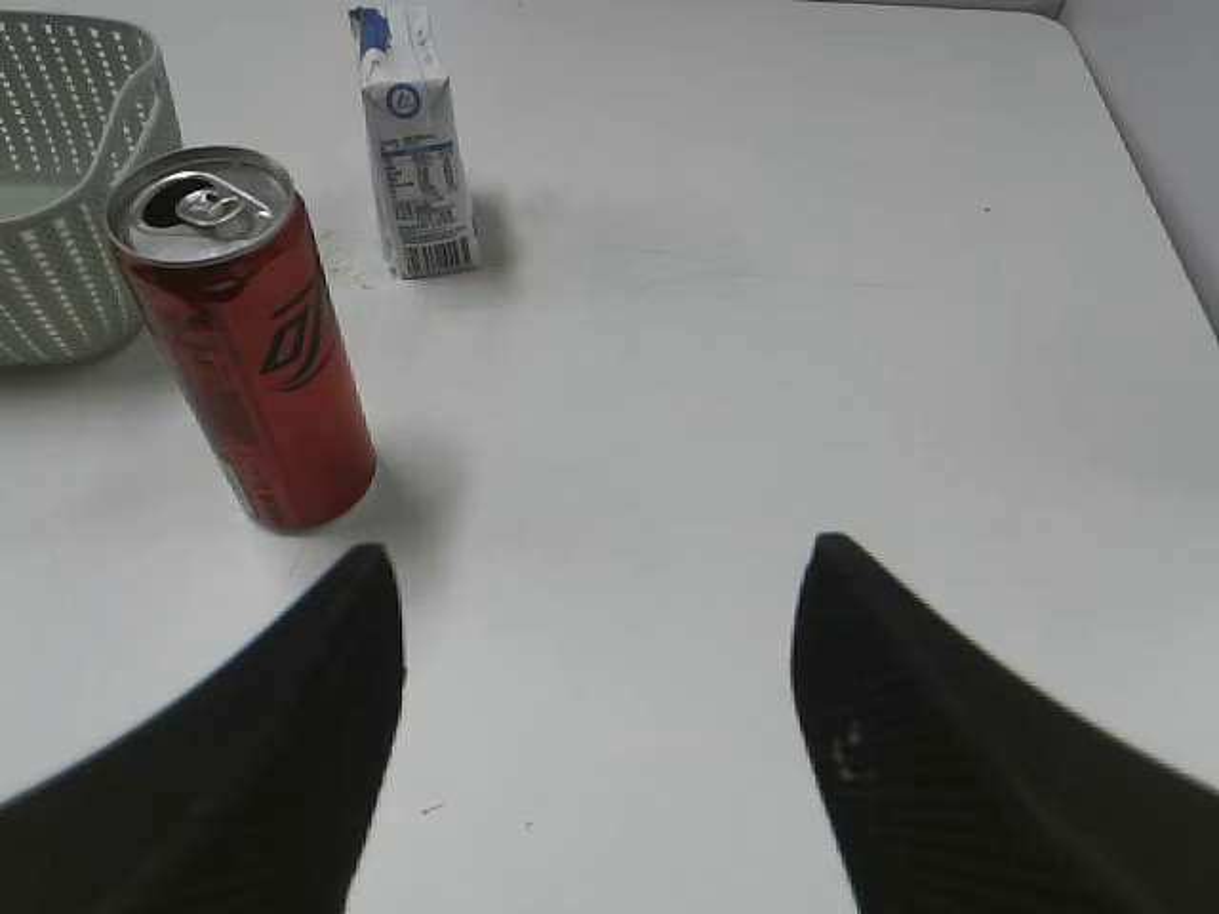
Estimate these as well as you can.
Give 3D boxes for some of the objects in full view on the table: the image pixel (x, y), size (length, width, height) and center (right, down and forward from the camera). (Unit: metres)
red soda can: [216, 248], [0.051, 0.046, 0.140], [-0.117, -0.030, 0.323] m

